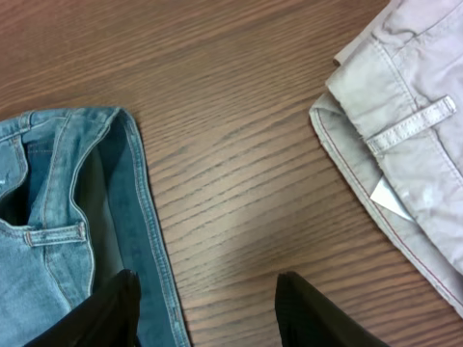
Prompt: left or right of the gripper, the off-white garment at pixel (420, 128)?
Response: Right

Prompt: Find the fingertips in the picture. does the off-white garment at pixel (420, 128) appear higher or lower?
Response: Higher

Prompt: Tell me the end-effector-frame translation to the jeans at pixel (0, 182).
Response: Left: 194 millimeters, down: 58 millimeters and forward: 187 millimeters

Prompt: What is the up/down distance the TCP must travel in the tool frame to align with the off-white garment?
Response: Up: 14 millimeters

